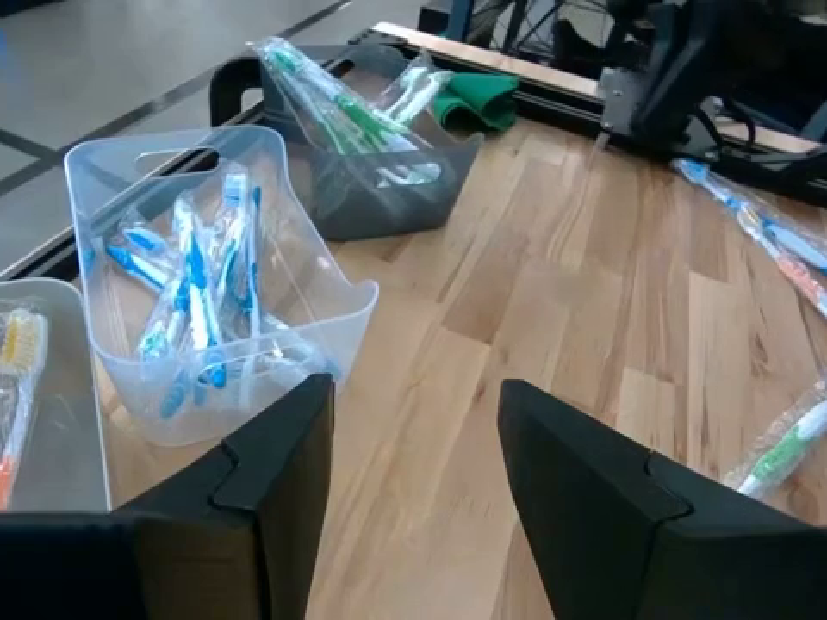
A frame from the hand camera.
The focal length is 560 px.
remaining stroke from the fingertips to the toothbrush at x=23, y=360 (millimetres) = 122
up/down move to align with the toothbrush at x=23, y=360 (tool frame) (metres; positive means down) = 0.046
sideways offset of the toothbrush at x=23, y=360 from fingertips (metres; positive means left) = 0.161
